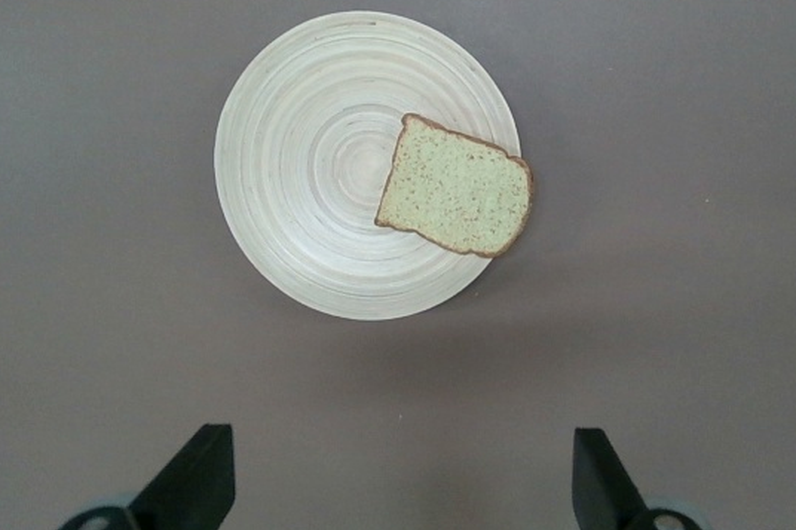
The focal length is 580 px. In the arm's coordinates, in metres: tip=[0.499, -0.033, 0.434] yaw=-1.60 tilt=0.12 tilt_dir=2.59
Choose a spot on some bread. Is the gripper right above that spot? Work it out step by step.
Bread: at (456, 189)
Spot straight below the gripper: (456, 208)
Gap right in the picture ≈ 0.000 m
Gap up in the picture ≈ 0.018 m
Picture right, in the arm's axes = (cos(yaw), sin(yaw)) = (cos(-1.60), sin(-1.60)) = (-0.029, -1.000)
Picture up, in the arm's axes = (-sin(yaw), cos(yaw)) = (1.000, -0.029)
Move = gap right × picture right + gap up × picture up = 0.000 × (-0.029, -1.000) + 0.018 × (1.000, -0.029) = (0.018, -0.001) m
Target = tip + move = (0.499, -0.033) + (0.018, -0.001) = (0.517, -0.034) m
Length of the move = √(0.018² + (-0.001)²) = 0.018 m
Lined up (within 0.02 m)? 0.018 < 0.02, so yes
